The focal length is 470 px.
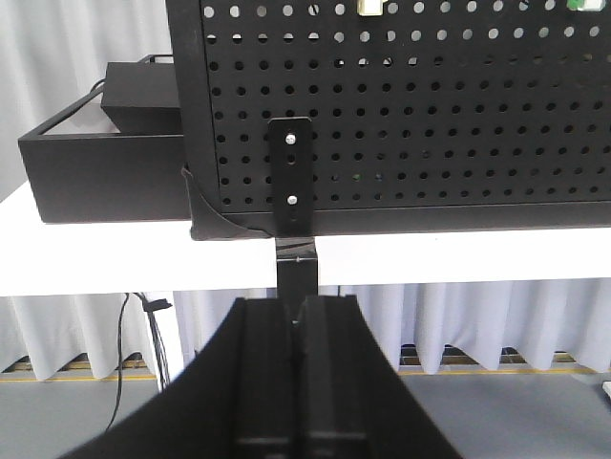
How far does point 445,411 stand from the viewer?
125.7cm

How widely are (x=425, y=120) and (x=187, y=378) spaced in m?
0.28

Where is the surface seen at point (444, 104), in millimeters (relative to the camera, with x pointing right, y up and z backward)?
(101, 70, -317)

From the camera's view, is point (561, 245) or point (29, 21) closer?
point (561, 245)

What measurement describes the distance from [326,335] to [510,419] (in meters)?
1.37

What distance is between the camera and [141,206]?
38.4 cm

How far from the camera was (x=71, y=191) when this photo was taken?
0.38m

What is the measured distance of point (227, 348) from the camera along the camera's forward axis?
9.0 centimetres

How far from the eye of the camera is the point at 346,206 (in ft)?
1.15

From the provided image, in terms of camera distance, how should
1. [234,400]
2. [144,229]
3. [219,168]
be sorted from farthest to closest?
[144,229]
[219,168]
[234,400]

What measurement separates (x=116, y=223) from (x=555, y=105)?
1.117ft

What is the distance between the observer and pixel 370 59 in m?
0.30

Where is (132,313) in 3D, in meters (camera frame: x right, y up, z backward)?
(-0.440, -0.283, -1.290)

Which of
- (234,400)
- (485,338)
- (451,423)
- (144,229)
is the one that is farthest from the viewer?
(485,338)

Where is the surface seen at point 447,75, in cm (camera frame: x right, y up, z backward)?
(10.0, 8.7, -30.8)

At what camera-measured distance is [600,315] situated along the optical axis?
1.28m

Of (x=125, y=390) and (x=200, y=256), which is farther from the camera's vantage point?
(x=125, y=390)

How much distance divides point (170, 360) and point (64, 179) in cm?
44.5

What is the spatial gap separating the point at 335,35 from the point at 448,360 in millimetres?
1287

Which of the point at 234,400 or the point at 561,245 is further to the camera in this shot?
the point at 561,245

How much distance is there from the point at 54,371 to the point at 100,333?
0.21 metres

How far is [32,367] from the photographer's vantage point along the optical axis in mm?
1309

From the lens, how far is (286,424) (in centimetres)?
7.2
